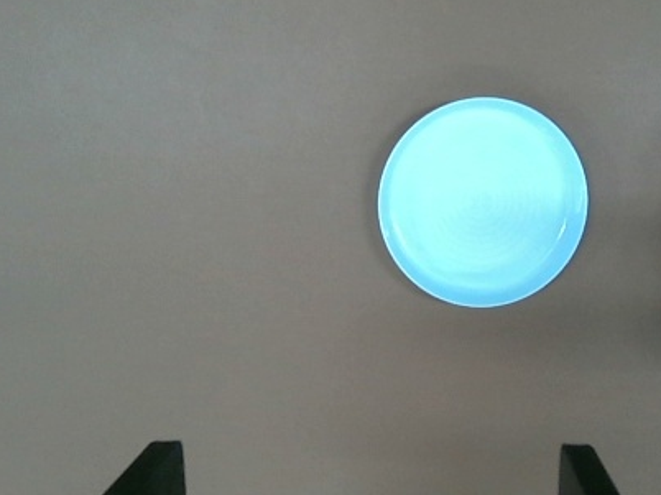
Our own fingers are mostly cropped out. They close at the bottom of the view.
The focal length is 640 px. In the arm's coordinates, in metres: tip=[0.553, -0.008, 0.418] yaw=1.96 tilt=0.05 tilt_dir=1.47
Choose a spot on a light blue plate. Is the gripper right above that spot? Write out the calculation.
Light blue plate: pixel (484, 189)
Spot straight below the gripper: (381, 256)
Offset right in the image: about 0.094 m
Offset up in the image: about 0.059 m
Image right, in the arm's axes = (cos(yaw), sin(yaw)) = (cos(1.96), sin(1.96)) = (-0.379, 0.925)
Image up, in the arm's axes = (-sin(yaw), cos(yaw)) = (-0.925, -0.379)
Move = offset right * image right + offset up * image up = 0.094 * (-0.379, 0.925) + 0.059 * (-0.925, -0.379) = (-0.090, 0.065) m
New position = tip + move = (0.553, -0.008) + (-0.090, 0.065) = (0.463, 0.057) m
Distance to move = sqrt((-0.090)^2 + 0.065^2) = 0.111 m
Lined up (within 0.02 m)? 0.111 >= 0.02, so no
